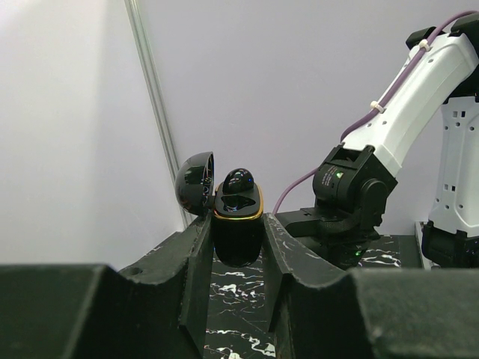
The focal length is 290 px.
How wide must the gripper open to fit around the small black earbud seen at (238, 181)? 1.5 centimetres
